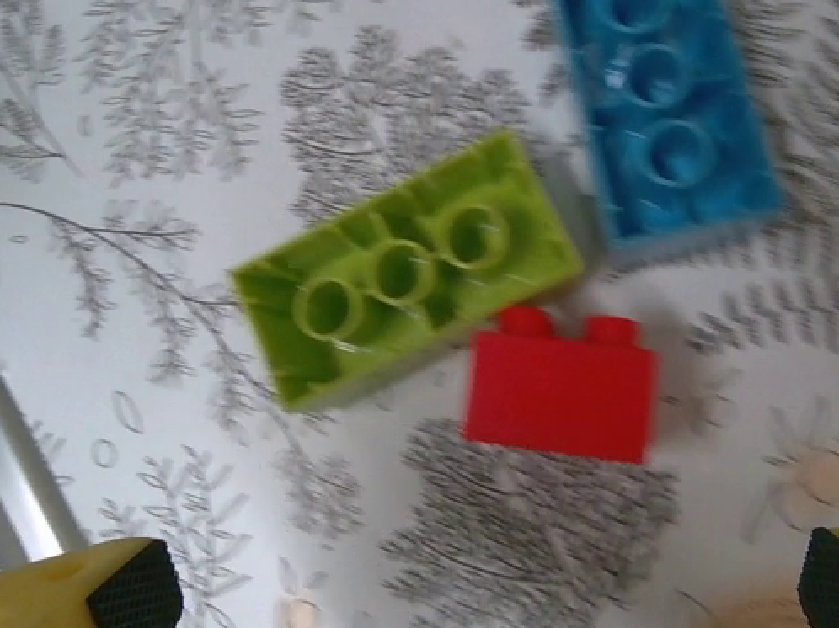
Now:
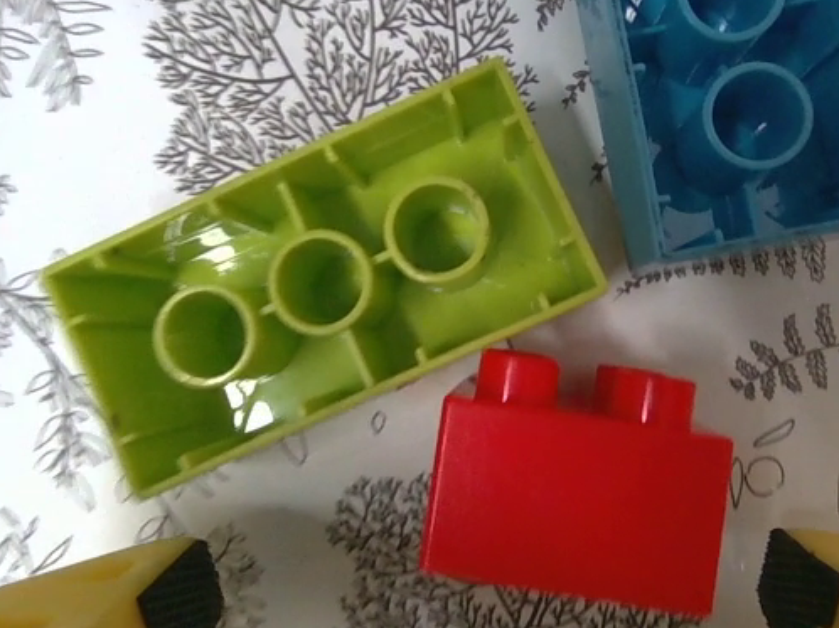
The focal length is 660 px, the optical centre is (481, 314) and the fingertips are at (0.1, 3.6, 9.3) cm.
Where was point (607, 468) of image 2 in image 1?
[576, 370]
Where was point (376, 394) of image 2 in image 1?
[439, 353]
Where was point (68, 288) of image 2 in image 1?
[244, 282]
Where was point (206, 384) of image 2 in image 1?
[327, 339]
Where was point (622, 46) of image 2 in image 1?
[587, 116]
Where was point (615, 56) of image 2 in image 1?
[583, 122]
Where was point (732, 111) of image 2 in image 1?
[664, 151]
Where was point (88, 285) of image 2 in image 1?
[255, 281]
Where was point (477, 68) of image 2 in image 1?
[492, 135]
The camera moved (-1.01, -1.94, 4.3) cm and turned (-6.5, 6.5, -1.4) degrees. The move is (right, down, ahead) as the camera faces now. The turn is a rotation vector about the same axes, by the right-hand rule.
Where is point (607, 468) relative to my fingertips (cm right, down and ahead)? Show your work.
In image 1: (576, 370)
Lens distortion: small
Without the rotation = (576, 370) rotated by (6.5, -6.5, 1.4) degrees = (500, 296)
Shift in y = 296 - 468 = -172 px
Pixels from centre = 296 - 314 = -18 px
Depth = (focal length × move down - pixels from centre × move ahead) / shift = (660 × (-1.94) - (-18) × 4.3) / (-172) = (-1280.4 - (-77.4)) / (-172) = -1203 / (-172) = 7.0 cm
Right of the camera = (x - centre x) × depth / focal length = (607 - 481) × 7.0 / 660 = 1.3 cm
Down from the camera = (y - centre y) × depth / focal length = (468 - 314) × 7.0 / 660 = 1.6 cm
From the fingertips = (right, down, depth) - fingertips = (1.3, 1.6, 7.0) - (0.1, 3.6, 9.3) = (1.2, -2.0, -2.3) cm
Would closing now pinch that exact spot? no
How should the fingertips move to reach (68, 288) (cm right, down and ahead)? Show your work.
In image 1: (244, 282)
Lens distortion: small
Without the rotation = (244, 282) rotated by (6.5, -6.5, 1.4) degrees = (154, 195)
Shift in y = 195 - 288 = -93 px
Pixels from centre = 195 - 314 = -119 px
Depth = (focal length × move down - pixels from centre × move ahead) / shift = (660 × (-1.94) - (-119) × 4.3) / (-93) = (-1280.4 - (-511.7)) / (-93) = -768.7 / (-93) = 8.3 cm
Right of the camera = (x - centre x) × depth / focal length = (68 - 481) × 8.3 / 660 = -5.2 cm
Down from the camera = (y - centre y) × depth / focal length = (288 - 314) × 8.3 / 660 = -0.3 cm
From the fingertips = (right, down, depth) - fingertips = (-5.2, -0.3, 8.3) - (0.1, 3.6, 9.3) = (-5.3, -3.9, -1.0) cm
Would closing now pinch that exact spot? no
